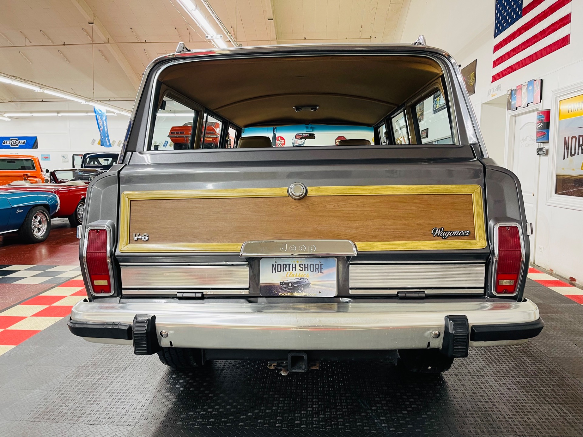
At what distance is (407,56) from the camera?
2061 mm

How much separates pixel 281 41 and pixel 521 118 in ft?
41.1

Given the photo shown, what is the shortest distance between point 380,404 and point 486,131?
5744 mm

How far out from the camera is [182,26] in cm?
1526

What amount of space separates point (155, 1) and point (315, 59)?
1462 cm

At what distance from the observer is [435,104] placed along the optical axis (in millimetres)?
2664

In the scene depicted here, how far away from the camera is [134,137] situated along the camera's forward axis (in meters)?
2.04

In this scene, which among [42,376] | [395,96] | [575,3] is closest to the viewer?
[42,376]

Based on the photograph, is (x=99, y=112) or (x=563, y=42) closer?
(x=563, y=42)

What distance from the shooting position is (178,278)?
68.5 inches

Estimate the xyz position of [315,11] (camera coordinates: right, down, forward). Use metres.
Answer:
(0.89, -7.55, 14.27)

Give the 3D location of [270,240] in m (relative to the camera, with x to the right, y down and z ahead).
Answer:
(-0.09, 0.10, 1.69)

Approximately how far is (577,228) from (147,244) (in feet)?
15.3

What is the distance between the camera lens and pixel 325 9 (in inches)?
554

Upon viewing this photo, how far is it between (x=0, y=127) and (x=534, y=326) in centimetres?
3163

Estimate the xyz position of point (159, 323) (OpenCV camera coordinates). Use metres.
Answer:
(-0.53, 0.42, 1.57)

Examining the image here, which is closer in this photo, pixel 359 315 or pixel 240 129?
pixel 359 315

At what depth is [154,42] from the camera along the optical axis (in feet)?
53.0

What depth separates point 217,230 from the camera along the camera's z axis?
5.63 feet

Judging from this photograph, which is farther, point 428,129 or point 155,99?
point 428,129

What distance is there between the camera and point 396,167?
1720 mm

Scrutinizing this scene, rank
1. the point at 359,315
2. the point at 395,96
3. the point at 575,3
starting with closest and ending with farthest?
the point at 359,315
the point at 395,96
the point at 575,3

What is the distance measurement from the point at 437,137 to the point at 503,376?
1.97 metres
